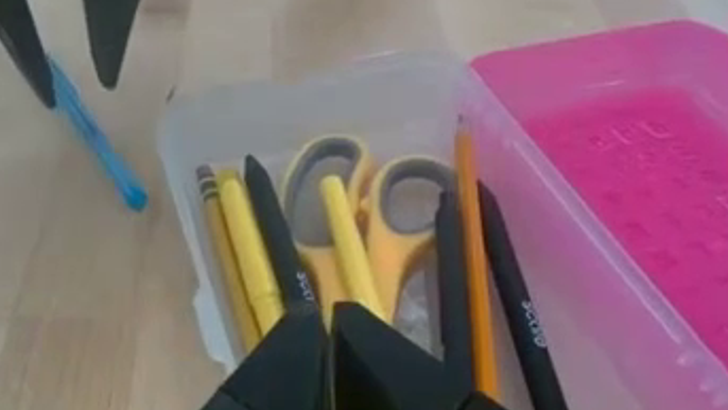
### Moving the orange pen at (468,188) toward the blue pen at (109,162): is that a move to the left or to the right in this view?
left

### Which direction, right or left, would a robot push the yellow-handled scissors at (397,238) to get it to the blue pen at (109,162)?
left

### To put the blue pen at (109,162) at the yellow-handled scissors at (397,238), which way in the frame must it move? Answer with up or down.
down

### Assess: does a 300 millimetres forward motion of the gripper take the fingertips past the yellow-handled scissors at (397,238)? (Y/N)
Y.

